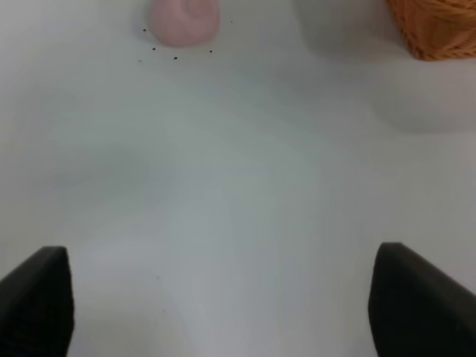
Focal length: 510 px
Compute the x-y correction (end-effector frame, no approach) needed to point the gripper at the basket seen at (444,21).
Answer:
18.5 cm to the right, 1.2 cm up.
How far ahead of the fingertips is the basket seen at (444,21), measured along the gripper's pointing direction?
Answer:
31.7 cm.
